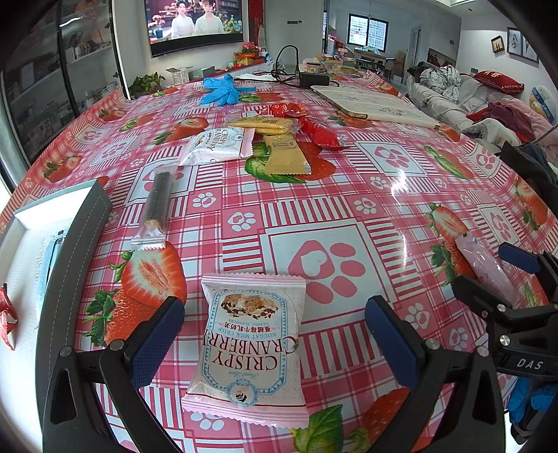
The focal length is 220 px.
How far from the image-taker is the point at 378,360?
3.59 inches

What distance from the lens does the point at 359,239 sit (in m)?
0.140

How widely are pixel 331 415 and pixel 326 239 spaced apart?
0.109 meters

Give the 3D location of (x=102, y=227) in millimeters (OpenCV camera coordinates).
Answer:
(-151, -10, 144)

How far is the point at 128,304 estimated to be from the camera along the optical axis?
0.110 m

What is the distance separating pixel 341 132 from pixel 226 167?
0.157 m

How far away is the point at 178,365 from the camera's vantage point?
0.296 feet

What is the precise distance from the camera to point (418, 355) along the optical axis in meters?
0.053

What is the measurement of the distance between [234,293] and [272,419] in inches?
2.53

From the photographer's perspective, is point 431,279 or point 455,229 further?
point 455,229

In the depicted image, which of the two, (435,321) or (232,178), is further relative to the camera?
(232,178)

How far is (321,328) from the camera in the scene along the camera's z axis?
0.105 meters

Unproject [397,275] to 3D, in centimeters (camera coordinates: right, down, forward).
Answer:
(8.1, 2.4, 12.2)

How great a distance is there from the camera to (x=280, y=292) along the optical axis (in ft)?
0.355

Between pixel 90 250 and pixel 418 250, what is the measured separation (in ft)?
0.837

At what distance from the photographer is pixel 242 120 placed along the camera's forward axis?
0.736 ft

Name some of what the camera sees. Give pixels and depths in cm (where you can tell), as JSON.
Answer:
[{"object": "grey-rimmed white tray", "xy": [66, 240]}, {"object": "cranberry crisp packet", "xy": [249, 348], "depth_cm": 8.2}, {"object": "tabletop", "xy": [349, 209], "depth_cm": 15.8}, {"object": "dark stick snack", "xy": [157, 206], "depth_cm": 14.5}]

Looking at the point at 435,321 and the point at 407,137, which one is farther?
the point at 407,137
